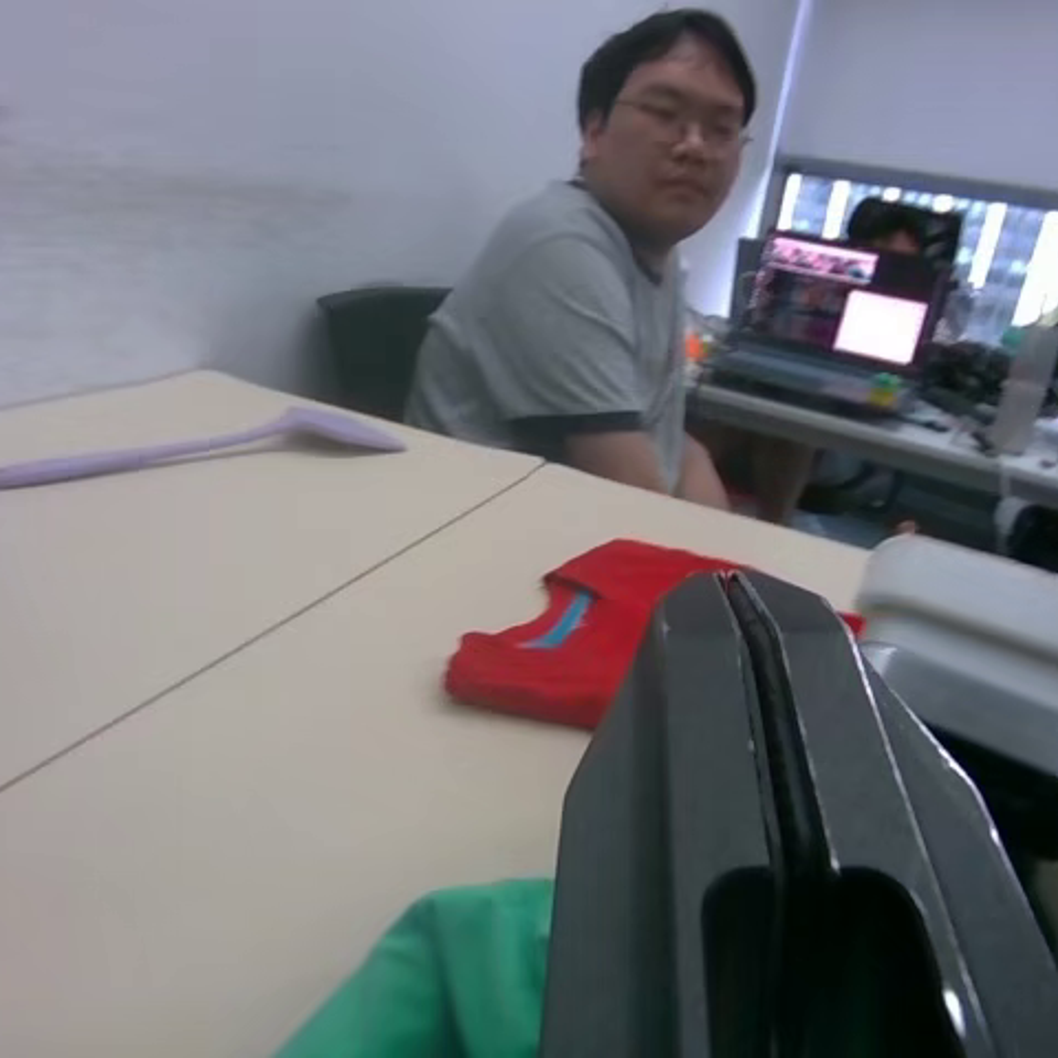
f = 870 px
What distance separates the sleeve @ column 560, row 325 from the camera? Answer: About 0.957 metres from the camera.
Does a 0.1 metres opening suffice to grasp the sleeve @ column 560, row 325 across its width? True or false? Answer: False.
